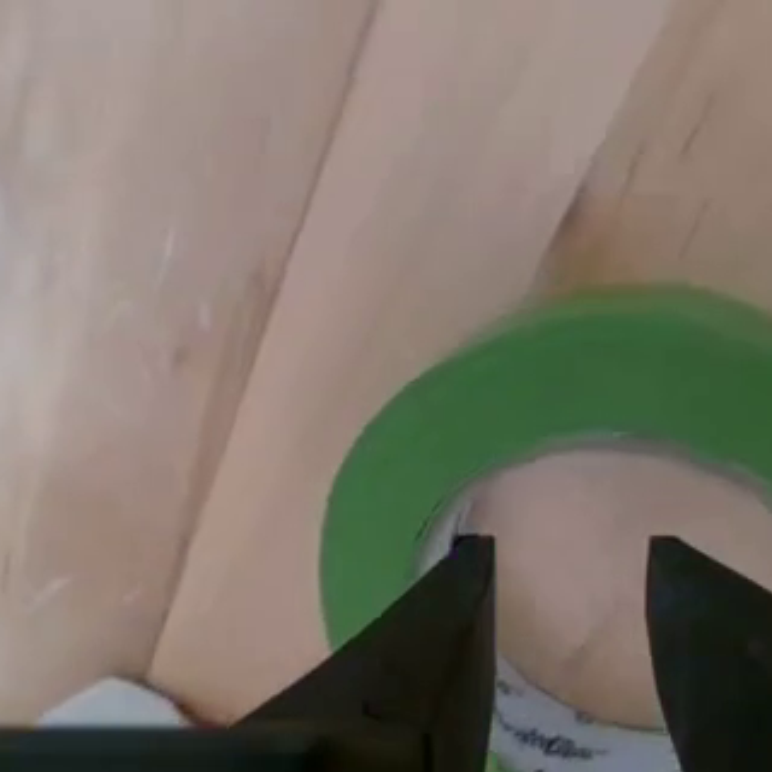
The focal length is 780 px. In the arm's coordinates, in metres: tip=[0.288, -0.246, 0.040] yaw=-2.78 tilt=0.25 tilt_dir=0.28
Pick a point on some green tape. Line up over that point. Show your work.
Green tape: at (693, 396)
Where the gripper would land: (618, 456)
Error right in the image ~ 0.014 m
Error up in the image ~ 0.023 m
Image right, in the arm's axes = (cos(yaw), sin(yaw)) = (cos(-2.78), sin(-2.78)) = (-0.935, -0.354)
Image up, in the arm's axes = (-sin(yaw), cos(yaw)) = (0.354, -0.935)
Move = error right * image right + error up * image up = 0.014 * (-0.935, -0.354) + 0.023 * (0.354, -0.935) = (-0.005, -0.026) m
New position = tip + move = (0.288, -0.246) + (-0.005, -0.026) = (0.283, -0.272) m
Distance to move = sqrt((-0.005)**2 + (-0.026)**2) = 0.026 m
Lined up to begin with (within 0.02 m)? 0.026 >= 0.02, so no
